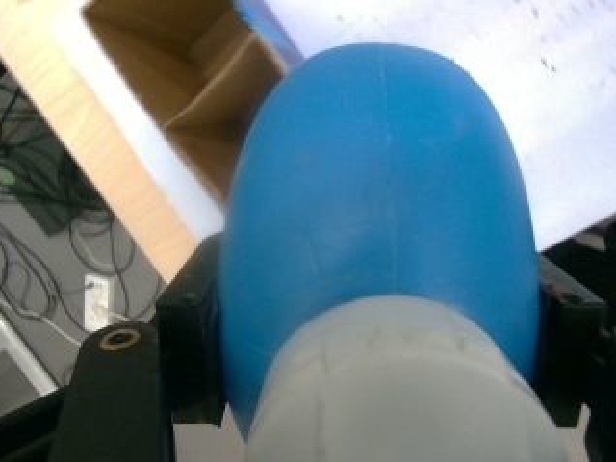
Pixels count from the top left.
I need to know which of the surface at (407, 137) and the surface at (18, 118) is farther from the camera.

the surface at (18, 118)

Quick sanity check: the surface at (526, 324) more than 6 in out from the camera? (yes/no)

no

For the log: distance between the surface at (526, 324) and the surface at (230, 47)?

approx. 17.1 in

